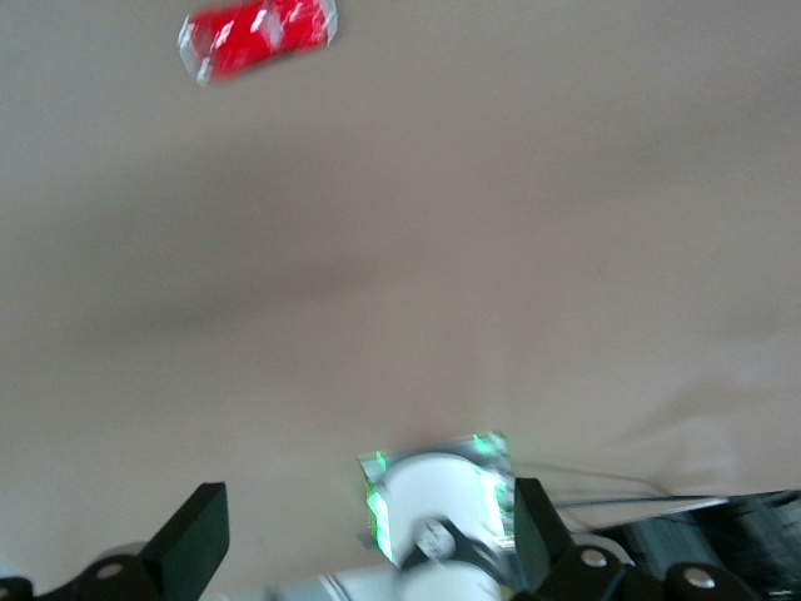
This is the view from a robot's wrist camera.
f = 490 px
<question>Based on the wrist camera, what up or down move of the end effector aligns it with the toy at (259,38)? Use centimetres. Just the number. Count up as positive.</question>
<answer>+25.1</answer>
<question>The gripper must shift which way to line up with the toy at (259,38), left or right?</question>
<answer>left</answer>
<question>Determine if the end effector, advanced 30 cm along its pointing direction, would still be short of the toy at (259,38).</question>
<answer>no</answer>
